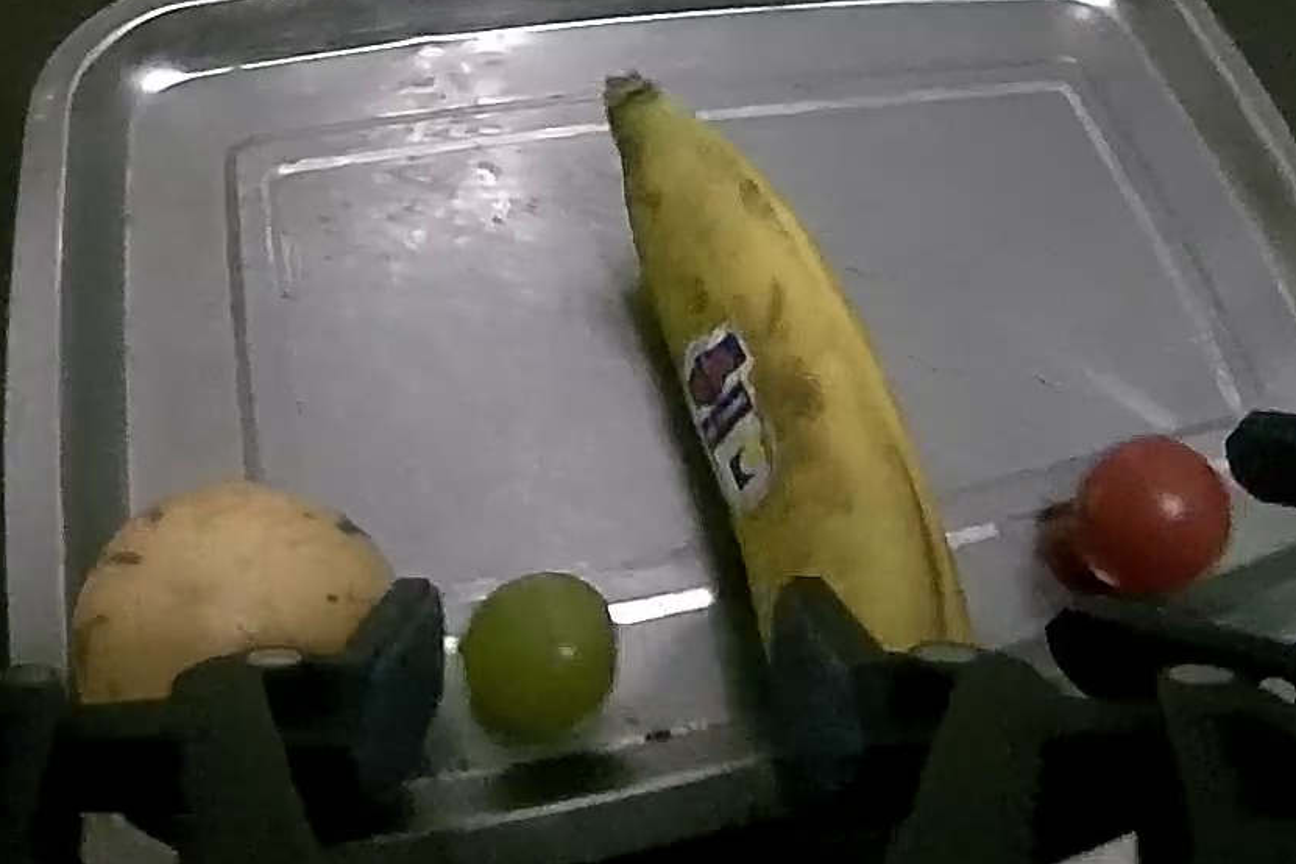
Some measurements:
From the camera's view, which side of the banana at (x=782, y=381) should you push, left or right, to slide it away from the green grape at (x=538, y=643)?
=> Left.
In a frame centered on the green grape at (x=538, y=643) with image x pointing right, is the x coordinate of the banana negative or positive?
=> Positive.
